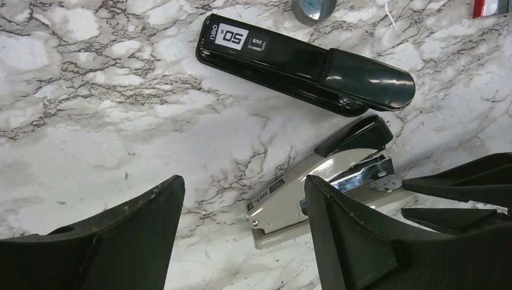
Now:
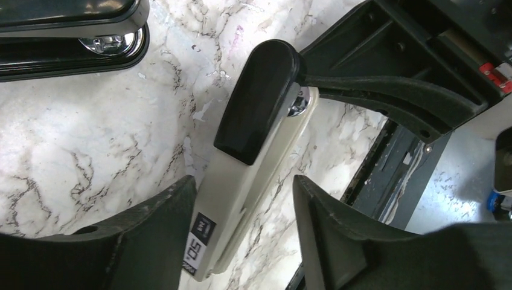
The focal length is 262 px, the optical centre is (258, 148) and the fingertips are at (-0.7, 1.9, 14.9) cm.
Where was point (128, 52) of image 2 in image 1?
[355, 110]
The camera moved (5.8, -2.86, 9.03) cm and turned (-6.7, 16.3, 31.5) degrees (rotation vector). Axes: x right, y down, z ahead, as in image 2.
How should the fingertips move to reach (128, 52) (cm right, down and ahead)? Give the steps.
Match in image 1: (355, 110)
Lens distortion: small
Corrected for the turn = (355, 110) rotated by (6.7, -16.3, -31.5) degrees = (240, 57)
Disparity in x = 240 - 128 = 112 px
Pixels from centre = 240 - 258 = -18 px
Depth = (focal length · move right - pixels from centre · move ahead) / disparity = (262 · 5.8 - (-18) · 9.03) / 112 = (1519.6 - (-162.54)) / 112 = 1682.14 / 112 = 15.0 cm
Right of the camera = (x - centre x) · depth / focal length = (128 - 258) · 15.0 / 262 = -7.4 cm
Down from the camera = (y - centre y) · depth / focal length = (52 - 148) · 15.0 / 262 = -5.5 cm
Offset = (right, down, depth) - fingertips = (-7.4, -5.5, 15.0) - (-0.7, 1.9, 14.9) = (-6.7, -7.4, 0.1) cm
Between the fingers? no
